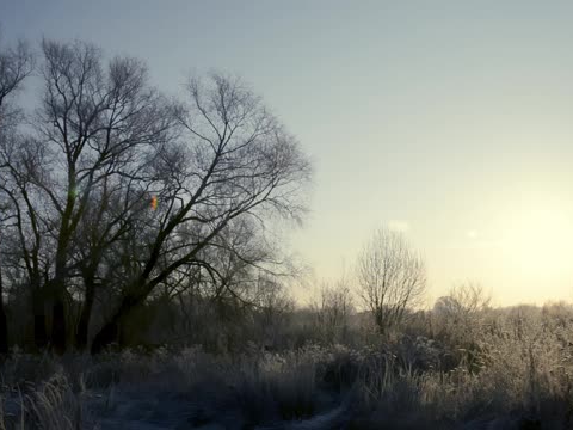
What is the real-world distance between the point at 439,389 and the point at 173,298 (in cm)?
1698

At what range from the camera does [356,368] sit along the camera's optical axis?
8945 millimetres

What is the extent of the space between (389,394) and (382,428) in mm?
527

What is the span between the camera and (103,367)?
12.2 m

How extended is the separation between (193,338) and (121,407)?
14.3 metres

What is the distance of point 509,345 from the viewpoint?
24.9ft

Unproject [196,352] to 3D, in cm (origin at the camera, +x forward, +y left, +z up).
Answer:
(1344, 188, -288)

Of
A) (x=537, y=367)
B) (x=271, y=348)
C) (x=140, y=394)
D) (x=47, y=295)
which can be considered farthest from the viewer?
(x=47, y=295)

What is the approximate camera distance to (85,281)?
21.3 m

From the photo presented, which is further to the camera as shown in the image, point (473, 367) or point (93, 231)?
point (93, 231)

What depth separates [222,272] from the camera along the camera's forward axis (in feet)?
73.8

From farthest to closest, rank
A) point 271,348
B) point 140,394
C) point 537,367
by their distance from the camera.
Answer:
point 271,348
point 140,394
point 537,367

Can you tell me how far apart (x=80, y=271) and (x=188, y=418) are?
14924 mm

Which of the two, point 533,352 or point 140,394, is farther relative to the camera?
point 140,394

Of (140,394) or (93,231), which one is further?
(93,231)

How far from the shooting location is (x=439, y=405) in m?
6.30

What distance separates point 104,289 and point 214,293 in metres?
3.75

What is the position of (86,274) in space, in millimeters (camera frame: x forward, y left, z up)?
(21005, 6470, -1915)

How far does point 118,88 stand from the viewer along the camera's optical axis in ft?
74.7

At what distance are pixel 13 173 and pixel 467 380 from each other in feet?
60.6

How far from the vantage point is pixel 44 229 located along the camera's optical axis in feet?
71.2

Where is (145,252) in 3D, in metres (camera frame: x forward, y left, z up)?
(22.14, 4.84, -1.29)

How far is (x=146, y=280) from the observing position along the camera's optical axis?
72.7 feet
